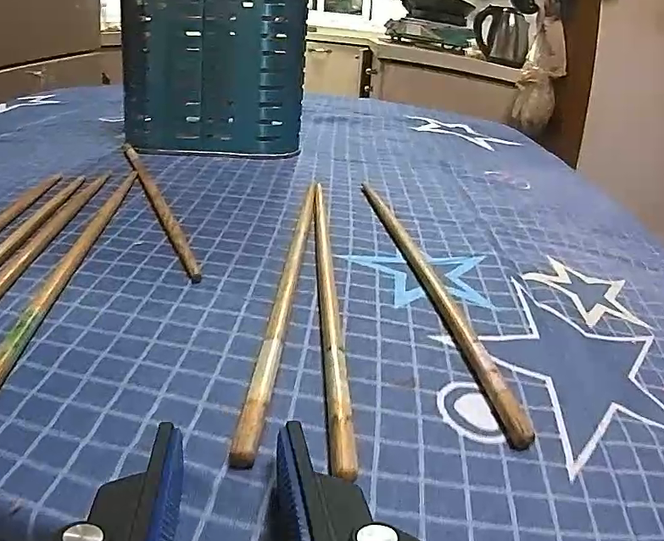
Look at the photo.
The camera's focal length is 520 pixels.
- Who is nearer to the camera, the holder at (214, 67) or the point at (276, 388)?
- the point at (276, 388)
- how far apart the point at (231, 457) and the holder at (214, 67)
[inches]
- 12.8 in
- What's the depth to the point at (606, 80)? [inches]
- 49.2 in
